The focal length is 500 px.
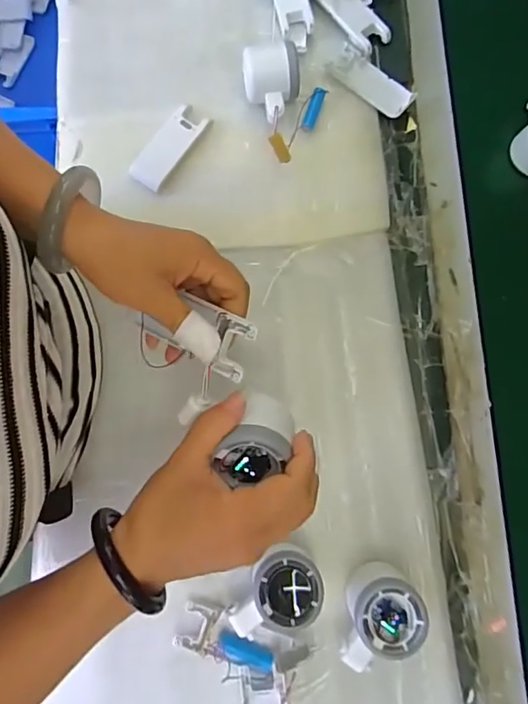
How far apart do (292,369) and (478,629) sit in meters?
0.290

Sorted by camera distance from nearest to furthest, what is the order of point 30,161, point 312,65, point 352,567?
point 30,161 < point 352,567 < point 312,65

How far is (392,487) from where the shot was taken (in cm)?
50.3

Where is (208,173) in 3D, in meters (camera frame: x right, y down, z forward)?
(-0.059, -0.192, 0.521)

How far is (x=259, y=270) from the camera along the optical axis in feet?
1.717

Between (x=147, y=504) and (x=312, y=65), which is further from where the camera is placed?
(x=312, y=65)

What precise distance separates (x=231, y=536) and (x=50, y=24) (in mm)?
942

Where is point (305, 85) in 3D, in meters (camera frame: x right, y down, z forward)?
(0.047, -0.302, 0.542)

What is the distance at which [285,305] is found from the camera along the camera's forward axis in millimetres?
520

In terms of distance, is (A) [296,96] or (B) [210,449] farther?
(A) [296,96]

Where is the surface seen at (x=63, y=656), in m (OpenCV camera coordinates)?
(-0.119, 0.178, 0.318)

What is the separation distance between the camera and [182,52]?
0.537 metres

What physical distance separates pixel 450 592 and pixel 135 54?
25.32 inches

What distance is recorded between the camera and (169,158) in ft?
1.691

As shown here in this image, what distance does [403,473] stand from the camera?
508 mm

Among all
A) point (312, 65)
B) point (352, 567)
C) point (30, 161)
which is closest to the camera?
point (30, 161)

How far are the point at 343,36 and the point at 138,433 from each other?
499mm

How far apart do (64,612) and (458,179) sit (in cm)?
53.3

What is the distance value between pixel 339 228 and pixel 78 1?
414 millimetres

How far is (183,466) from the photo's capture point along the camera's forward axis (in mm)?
316

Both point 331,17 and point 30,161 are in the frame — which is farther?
point 331,17

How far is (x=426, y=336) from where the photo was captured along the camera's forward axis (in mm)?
530

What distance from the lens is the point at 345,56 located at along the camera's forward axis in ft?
1.791
